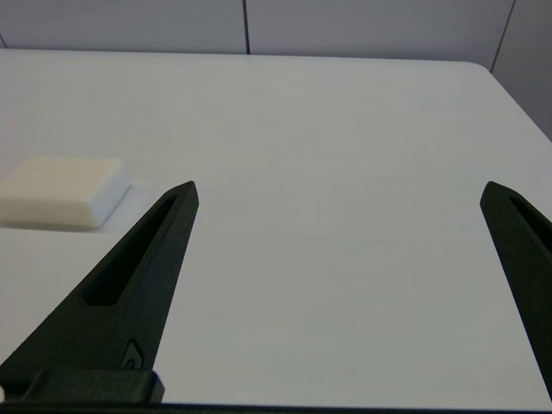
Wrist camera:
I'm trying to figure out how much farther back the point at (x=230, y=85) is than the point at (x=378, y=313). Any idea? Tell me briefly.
Something like 26.8 cm.
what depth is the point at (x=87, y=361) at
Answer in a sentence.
The point at (x=87, y=361) sits about 7.4 cm away.
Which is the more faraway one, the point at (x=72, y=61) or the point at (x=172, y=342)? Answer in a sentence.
I'd go with the point at (x=72, y=61).
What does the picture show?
Two dark gripper fingers are open over a white surface with a cream block on the left and grey panels behind.
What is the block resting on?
A white table
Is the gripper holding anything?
No, it's empty
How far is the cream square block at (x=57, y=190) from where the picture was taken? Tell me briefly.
Roughly 32.8 cm from the viewpoint.
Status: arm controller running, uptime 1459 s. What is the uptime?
The uptime is 1459 s.
